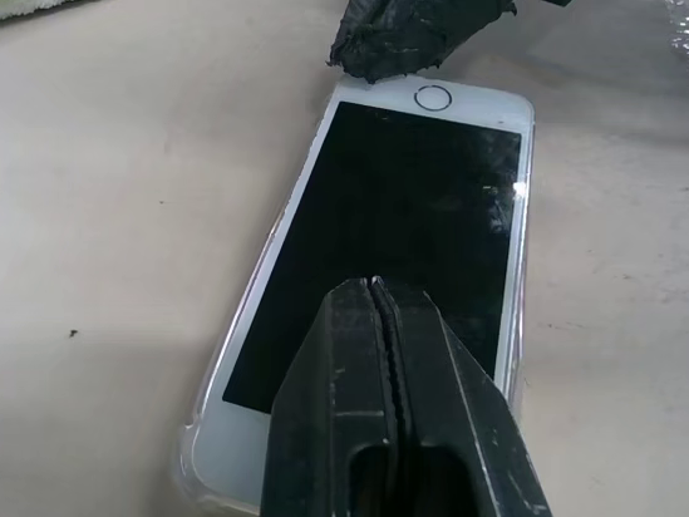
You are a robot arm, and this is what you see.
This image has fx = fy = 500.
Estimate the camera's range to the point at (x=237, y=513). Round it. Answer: 3 inches
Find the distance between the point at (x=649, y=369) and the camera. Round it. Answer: 4 inches
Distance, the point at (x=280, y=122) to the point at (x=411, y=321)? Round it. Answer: 4 inches
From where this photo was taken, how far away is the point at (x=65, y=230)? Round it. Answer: 5 inches
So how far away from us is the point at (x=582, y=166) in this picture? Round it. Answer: 6 inches
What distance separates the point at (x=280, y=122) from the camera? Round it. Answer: 6 inches
